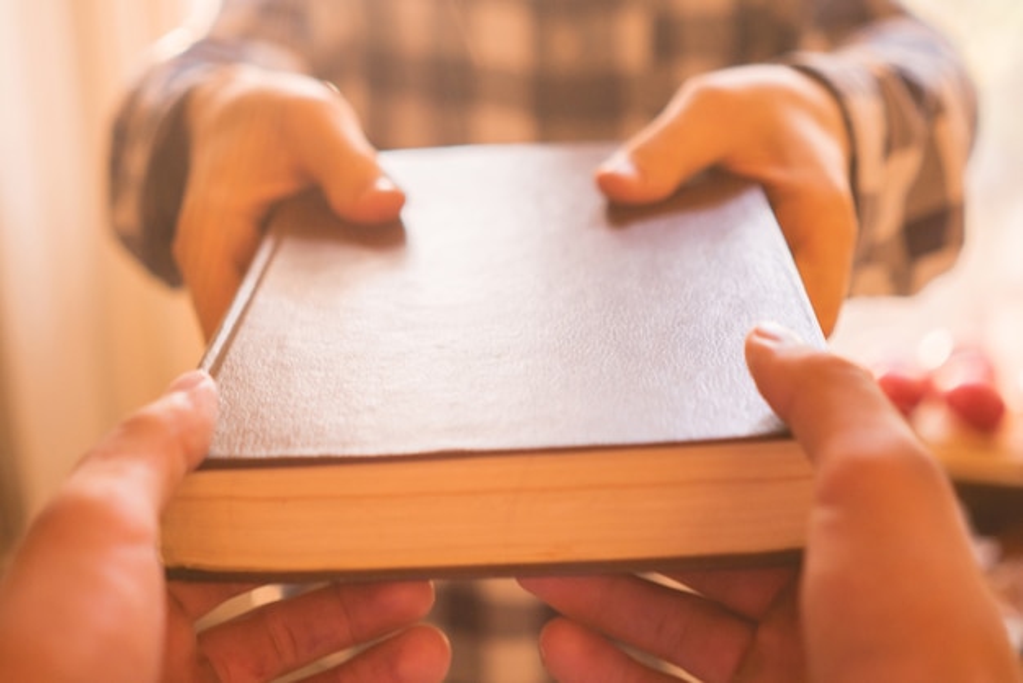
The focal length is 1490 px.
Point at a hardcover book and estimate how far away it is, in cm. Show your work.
Position in the image: (500, 384)
Opposite edges: (216, 433), (819, 330)
Size in pixels = sqrt((819 - 216)**2 + (433 - 330)**2) = 612 px
Physical size ~ 14.0 cm
Distance from the camera = focal length * physical size / size in pixels = 1490 * 14.0 / 612 = 34.1 cm
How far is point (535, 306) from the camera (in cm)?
37.4
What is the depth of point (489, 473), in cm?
32.4
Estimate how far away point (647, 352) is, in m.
0.35
